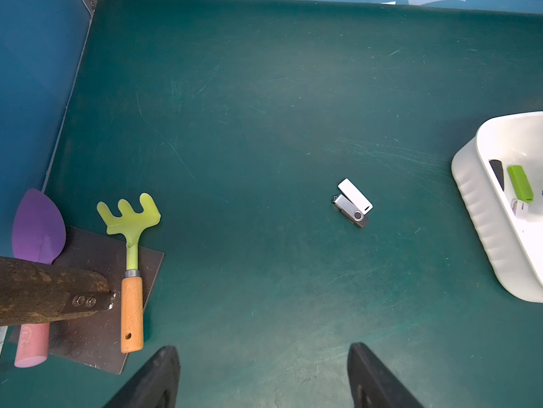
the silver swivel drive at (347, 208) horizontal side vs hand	right
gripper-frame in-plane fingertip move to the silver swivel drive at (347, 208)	0.12 m right / 0.07 m down
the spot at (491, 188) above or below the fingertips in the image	above
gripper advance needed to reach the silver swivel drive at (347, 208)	0.23 m
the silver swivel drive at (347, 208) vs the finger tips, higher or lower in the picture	higher
